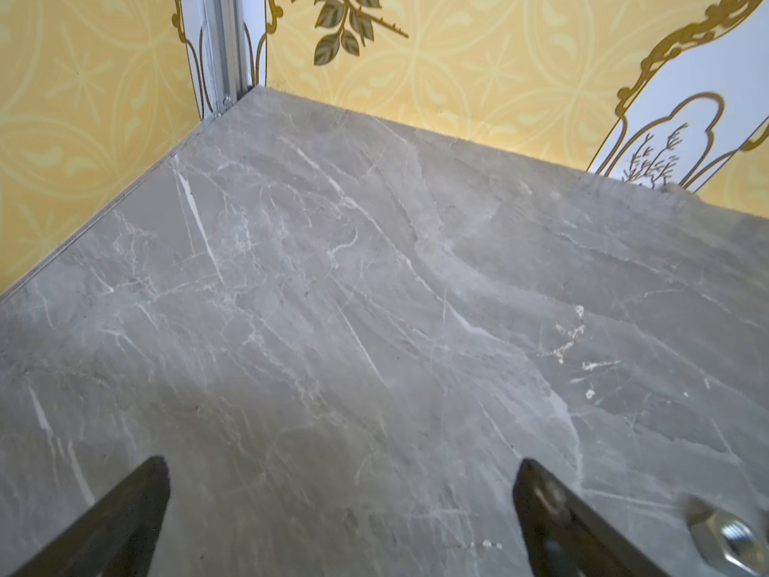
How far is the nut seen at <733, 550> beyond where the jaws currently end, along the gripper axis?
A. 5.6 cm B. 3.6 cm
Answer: B. 3.6 cm
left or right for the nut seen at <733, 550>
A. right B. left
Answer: A. right
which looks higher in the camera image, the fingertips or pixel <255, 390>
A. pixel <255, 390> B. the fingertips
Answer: A. pixel <255, 390>
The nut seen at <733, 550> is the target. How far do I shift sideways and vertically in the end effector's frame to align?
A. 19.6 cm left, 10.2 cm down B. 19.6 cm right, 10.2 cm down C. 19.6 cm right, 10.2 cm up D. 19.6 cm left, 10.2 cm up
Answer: B. 19.6 cm right, 10.2 cm down
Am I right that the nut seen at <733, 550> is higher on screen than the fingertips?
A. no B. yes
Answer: A. no
